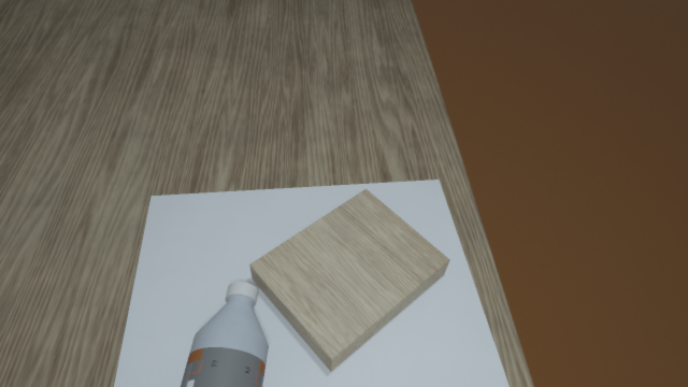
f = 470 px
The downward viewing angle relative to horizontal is 49°.
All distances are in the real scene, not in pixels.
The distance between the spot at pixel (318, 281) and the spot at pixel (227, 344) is 12cm.
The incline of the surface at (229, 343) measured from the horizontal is 10°.
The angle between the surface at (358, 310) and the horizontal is 0°.
